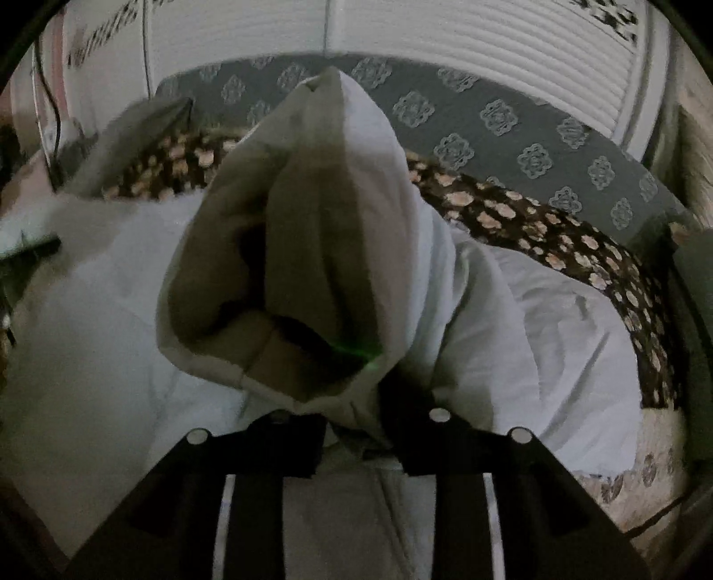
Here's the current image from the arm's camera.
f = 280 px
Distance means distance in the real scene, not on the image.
Measured point to point, the spot at pixel (553, 266) and the spot at pixel (464, 445) are 42.9 centimeters apart.
Measured point to point, the spot at pixel (415, 181) and the spot at pixel (190, 121) are 68.6 centimeters apart.
Measured point to point, the spot at pixel (246, 112) and the spot at pixel (582, 276) are 82.5 centimeters apart.
The camera is separated from the spot at pixel (190, 121) by 57.9 centimeters.
The spot at pixel (553, 266) sits 36.3 centimeters from the camera.
The depth of the spot at pixel (195, 164) is 42.9 centimeters.
